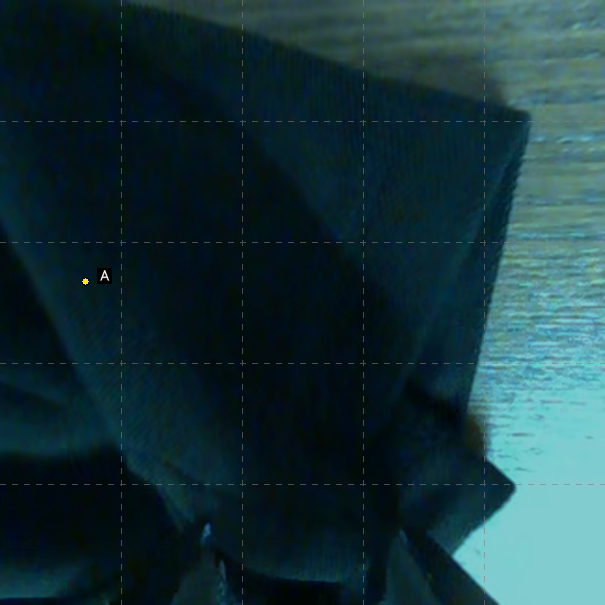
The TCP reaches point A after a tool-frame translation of 0.036 metres to the left, 0.037 metres up and 0.023 metres forward.
